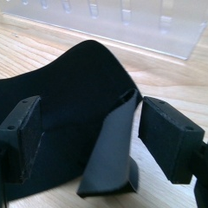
Depth-wise, of the spot at pixel <83, 53> and the spot at pixel <28, 25>, the nearer is the spot at pixel <83, 53>.
The distance of the spot at pixel <83, 53> from the spot at pixel <172, 68> is about 0.095 m.
Measured from the camera, the closer of the spot at pixel <49, 20> and the spot at pixel <205, 41> is the spot at pixel <205, 41>.
As the crow flies, the spot at pixel <49, 20> to the spot at pixel <196, 12> is 0.186 m.
Checking the spot at pixel <196, 12> against the spot at pixel <149, 121>, the one with less depth is the spot at pixel <149, 121>.
